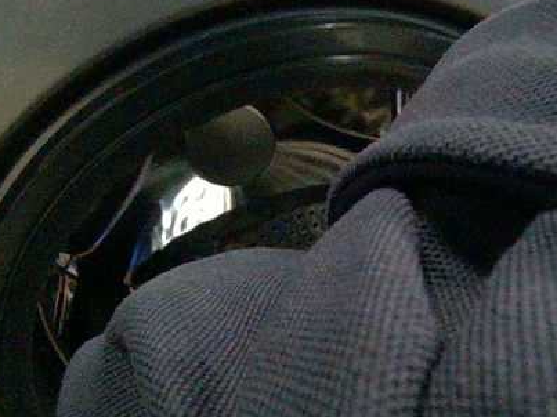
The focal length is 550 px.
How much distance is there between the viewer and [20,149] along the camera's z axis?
0.809 feet

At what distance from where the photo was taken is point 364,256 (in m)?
0.06

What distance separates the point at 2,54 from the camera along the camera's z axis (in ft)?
0.73

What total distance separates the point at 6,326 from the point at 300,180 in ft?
1.67

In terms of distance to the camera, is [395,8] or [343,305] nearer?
[343,305]

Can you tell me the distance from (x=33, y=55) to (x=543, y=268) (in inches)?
8.63

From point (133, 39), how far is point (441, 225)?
201 mm

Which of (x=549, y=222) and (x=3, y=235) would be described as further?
(x=3, y=235)

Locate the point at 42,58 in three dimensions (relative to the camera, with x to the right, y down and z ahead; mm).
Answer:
(-91, -57, 227)

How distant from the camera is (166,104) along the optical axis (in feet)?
0.84

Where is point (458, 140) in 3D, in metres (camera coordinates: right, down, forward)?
(0.021, -0.008, 0.063)

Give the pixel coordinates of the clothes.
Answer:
[516, 327]

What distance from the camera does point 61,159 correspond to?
10.10 inches

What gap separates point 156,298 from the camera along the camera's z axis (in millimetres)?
78

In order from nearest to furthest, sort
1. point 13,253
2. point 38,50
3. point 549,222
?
point 549,222 < point 38,50 < point 13,253

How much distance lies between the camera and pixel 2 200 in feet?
0.84

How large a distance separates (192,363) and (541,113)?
2.04 inches

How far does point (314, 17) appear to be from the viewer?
25.1 centimetres
